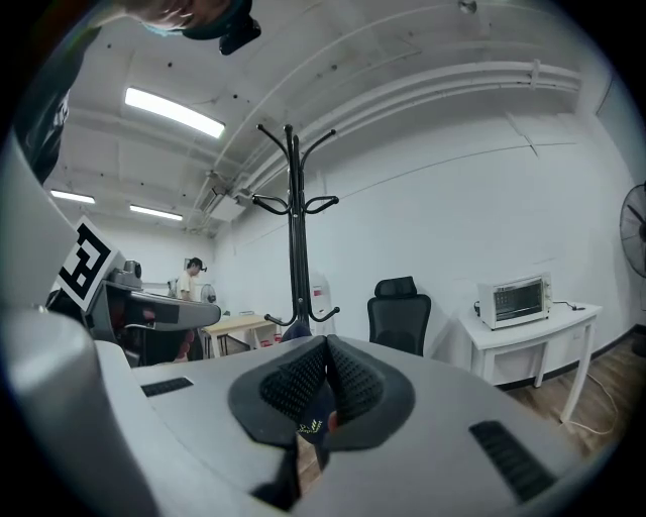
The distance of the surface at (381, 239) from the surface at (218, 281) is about 447.8 cm.
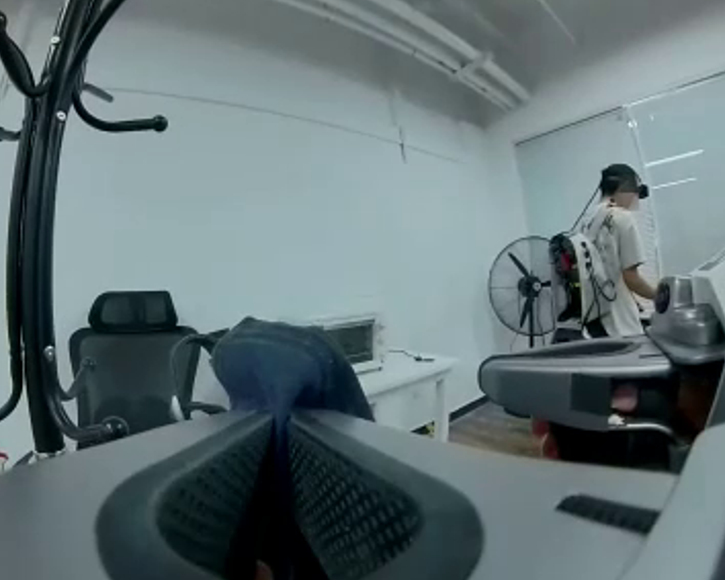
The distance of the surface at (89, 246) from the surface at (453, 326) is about 253.9 cm.
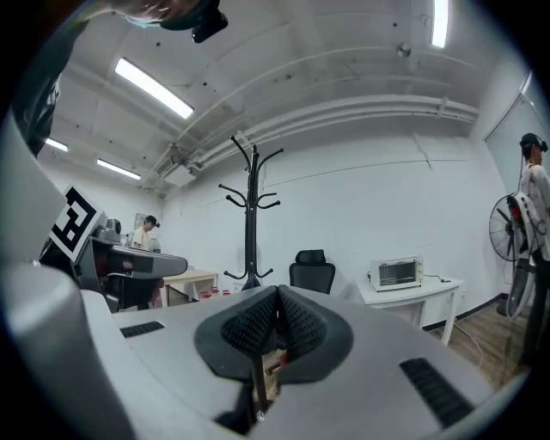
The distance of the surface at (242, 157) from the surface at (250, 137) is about 69.2 cm.
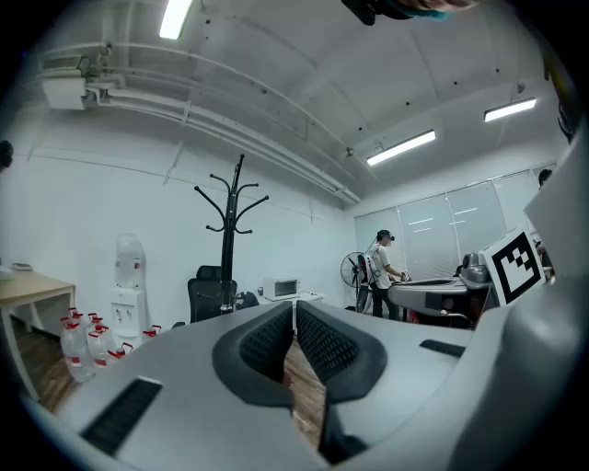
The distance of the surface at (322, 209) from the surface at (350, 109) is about 218.5 cm.
